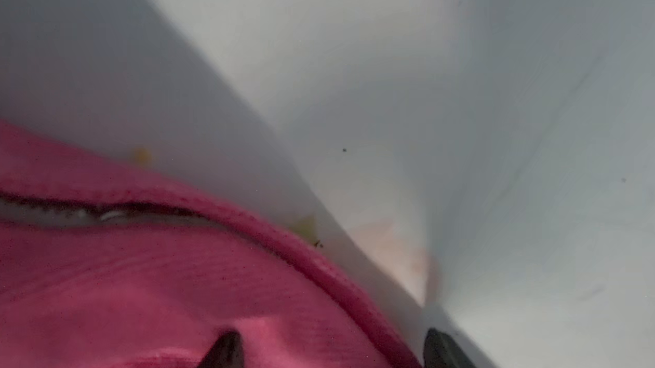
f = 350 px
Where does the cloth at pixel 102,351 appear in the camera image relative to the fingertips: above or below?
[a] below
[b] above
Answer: a
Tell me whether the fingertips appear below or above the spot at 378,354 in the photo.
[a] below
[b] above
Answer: b
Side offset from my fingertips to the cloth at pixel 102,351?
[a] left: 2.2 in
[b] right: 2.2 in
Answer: a
